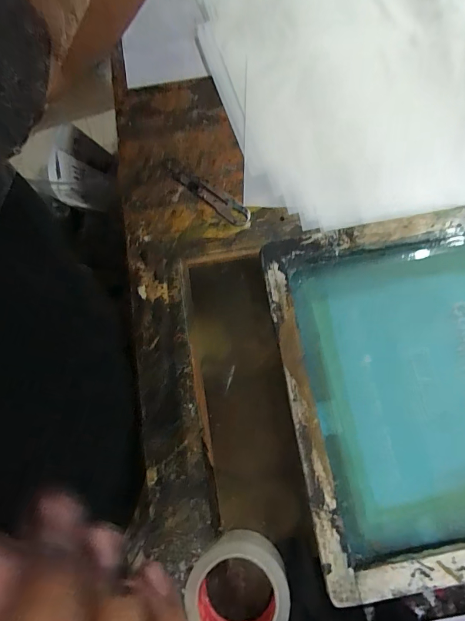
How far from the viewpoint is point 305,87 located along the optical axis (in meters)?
0.596

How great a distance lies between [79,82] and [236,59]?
1360 mm

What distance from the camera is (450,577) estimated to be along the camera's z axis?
0.350 metres

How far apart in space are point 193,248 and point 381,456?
360 mm

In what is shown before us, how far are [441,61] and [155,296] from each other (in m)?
0.542

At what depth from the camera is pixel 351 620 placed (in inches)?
13.54

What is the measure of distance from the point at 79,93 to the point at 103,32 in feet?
5.108

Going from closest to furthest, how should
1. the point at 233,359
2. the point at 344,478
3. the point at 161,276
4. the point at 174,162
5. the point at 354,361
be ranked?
the point at 344,478 < the point at 354,361 < the point at 161,276 < the point at 174,162 < the point at 233,359

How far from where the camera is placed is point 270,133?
59.7 centimetres

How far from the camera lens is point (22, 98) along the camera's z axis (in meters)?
0.409

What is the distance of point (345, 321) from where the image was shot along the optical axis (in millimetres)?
478

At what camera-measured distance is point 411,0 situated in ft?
1.818

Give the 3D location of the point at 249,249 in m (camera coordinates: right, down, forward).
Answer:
(0.025, -0.082, 0.515)

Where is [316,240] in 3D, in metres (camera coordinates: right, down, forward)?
(0.110, -0.089, 0.477)

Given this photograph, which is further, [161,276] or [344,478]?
[161,276]

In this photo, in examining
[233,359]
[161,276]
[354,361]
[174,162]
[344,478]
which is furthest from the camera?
[233,359]

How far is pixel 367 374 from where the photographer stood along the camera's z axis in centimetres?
45.4

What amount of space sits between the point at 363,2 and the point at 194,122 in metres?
0.322

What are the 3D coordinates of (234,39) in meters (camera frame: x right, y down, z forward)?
(0.005, -0.430, 0.609)

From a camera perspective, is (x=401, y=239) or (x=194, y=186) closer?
(x=401, y=239)

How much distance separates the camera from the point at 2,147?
0.449 m

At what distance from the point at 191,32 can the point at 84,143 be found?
36.3 cm

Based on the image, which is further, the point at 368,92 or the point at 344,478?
the point at 368,92
